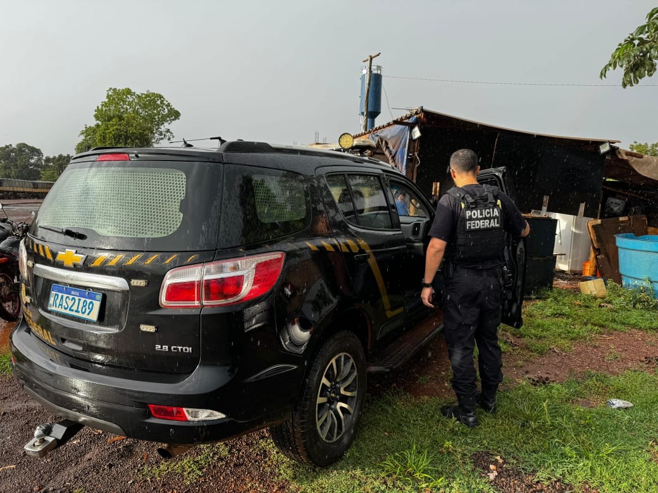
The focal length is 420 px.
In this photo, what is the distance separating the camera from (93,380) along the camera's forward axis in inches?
75.2

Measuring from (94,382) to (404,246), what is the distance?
7.33ft

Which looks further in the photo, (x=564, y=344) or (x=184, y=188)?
(x=564, y=344)

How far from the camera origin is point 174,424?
1.82 m

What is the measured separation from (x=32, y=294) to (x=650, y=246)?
23.8 ft

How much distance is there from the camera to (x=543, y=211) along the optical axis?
855cm

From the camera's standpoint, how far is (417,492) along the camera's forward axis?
2.31m

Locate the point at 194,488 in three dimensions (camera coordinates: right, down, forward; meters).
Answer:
(-0.74, 1.34, 2.33)

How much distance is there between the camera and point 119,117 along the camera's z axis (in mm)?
36594

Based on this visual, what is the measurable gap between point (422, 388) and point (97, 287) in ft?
8.60

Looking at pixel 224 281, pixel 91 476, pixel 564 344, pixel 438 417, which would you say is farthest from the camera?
pixel 564 344

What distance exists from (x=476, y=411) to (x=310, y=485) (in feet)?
4.67

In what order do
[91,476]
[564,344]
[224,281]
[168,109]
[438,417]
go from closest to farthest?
1. [224,281]
2. [91,476]
3. [438,417]
4. [564,344]
5. [168,109]

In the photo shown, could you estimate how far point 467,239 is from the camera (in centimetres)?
281

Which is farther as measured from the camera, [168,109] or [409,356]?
[168,109]

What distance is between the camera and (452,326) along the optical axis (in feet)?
9.66

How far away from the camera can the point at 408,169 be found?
27.7 feet

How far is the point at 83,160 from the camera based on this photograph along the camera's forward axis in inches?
90.5

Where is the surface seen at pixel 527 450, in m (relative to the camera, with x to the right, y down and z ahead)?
(1.26, 1.29, 2.66)

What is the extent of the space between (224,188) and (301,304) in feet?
2.22

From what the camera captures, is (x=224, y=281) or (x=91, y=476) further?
(x=91, y=476)

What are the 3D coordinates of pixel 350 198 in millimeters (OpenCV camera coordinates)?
(150, -332, 2883)

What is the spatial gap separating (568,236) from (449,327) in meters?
7.45
